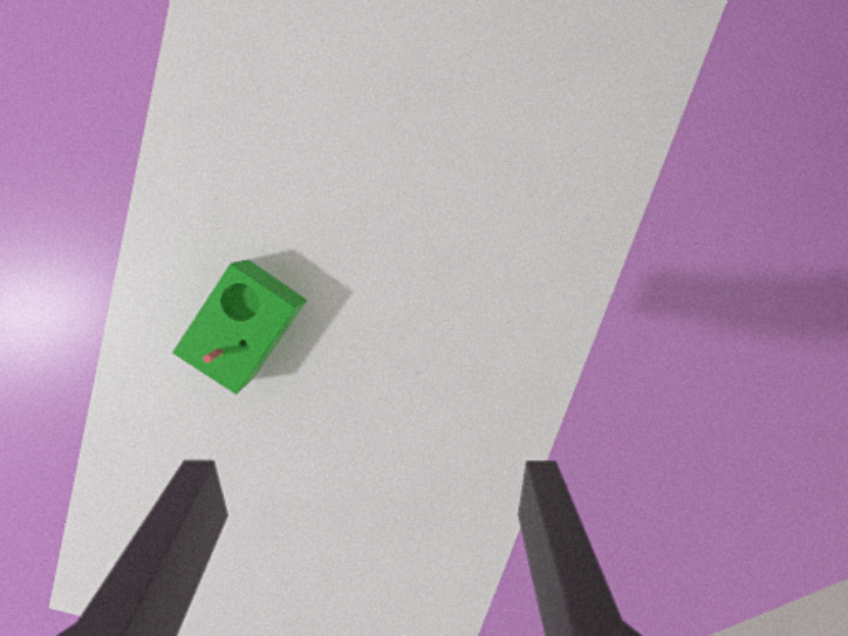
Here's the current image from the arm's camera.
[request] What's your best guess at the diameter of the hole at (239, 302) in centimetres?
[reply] 2 cm
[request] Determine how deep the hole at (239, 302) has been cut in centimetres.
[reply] 1 cm
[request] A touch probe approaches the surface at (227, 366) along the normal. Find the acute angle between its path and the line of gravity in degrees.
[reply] 0 degrees
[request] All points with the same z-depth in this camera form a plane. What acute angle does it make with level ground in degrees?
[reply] 11 degrees
